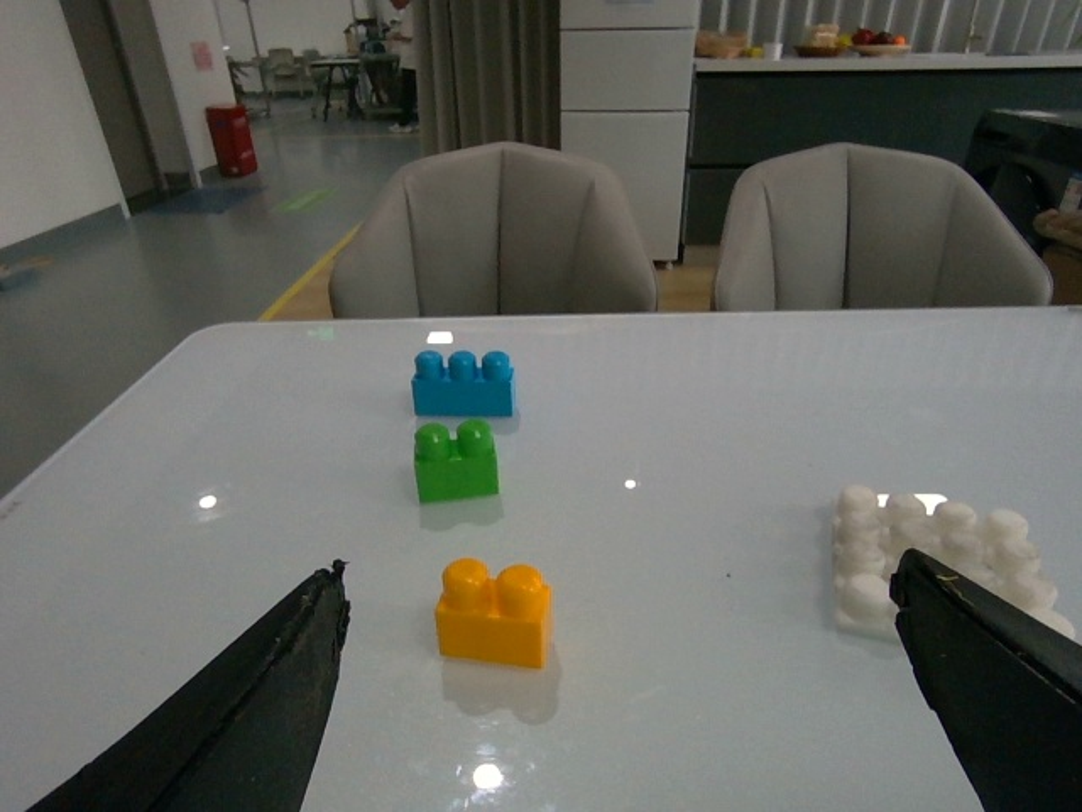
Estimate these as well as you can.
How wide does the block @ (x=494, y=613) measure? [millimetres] My estimate is 66mm.
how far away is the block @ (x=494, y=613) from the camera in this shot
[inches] Somewhere near 15.1in.
